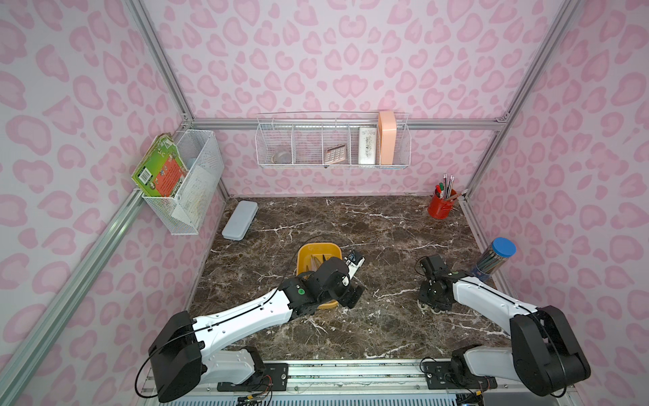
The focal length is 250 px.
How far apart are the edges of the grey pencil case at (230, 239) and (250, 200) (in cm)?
21.3
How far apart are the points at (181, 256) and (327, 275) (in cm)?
66.3
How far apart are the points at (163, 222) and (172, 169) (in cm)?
16.3
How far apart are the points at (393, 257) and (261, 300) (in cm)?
63.5
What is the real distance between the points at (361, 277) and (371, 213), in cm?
32.7
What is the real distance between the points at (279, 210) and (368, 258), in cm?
47.2
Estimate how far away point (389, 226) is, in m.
1.12
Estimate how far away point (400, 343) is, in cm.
81.1
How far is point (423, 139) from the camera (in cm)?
105.3
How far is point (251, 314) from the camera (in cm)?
48.4
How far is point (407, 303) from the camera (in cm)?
89.5
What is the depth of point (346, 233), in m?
1.09
